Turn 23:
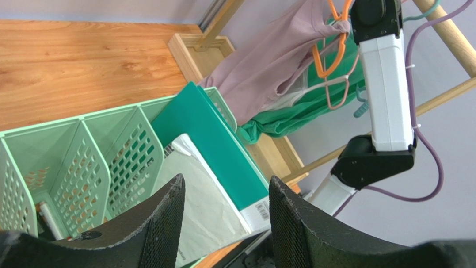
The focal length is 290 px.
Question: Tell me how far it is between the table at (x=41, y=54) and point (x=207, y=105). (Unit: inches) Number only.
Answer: 19

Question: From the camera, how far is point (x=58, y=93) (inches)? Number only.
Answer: 24

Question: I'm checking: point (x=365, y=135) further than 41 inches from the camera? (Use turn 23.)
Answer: No.

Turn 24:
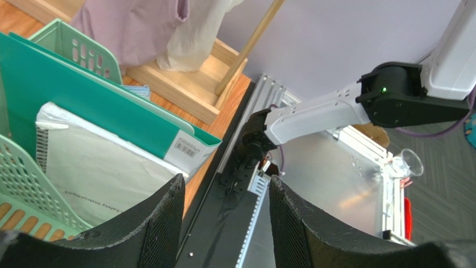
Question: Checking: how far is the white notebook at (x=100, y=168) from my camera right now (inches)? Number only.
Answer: 14

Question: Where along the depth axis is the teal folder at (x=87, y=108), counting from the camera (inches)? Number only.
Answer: 12

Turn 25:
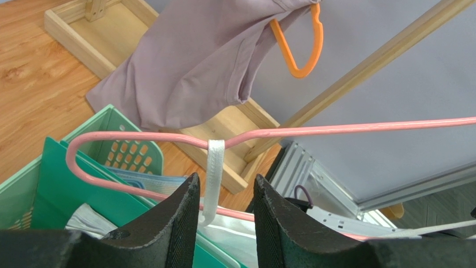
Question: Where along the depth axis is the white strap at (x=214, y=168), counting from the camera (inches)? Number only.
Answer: 6

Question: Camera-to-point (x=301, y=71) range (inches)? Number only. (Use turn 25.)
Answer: 16

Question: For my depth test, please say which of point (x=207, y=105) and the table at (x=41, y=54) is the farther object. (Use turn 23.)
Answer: table at (x=41, y=54)

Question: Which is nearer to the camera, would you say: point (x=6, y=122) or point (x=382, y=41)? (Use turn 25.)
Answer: point (x=6, y=122)

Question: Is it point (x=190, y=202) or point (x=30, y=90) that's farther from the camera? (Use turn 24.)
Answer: point (x=190, y=202)

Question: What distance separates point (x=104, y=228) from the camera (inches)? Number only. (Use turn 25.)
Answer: 11

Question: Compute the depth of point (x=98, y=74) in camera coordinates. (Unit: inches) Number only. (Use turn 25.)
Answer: 25

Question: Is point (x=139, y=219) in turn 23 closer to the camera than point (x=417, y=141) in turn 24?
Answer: Yes.

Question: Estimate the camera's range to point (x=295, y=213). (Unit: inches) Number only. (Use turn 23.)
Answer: 4

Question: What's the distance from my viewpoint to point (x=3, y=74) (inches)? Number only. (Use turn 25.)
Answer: 21

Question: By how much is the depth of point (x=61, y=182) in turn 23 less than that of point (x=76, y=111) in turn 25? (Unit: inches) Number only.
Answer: 5

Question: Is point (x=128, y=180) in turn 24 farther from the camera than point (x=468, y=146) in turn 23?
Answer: No.

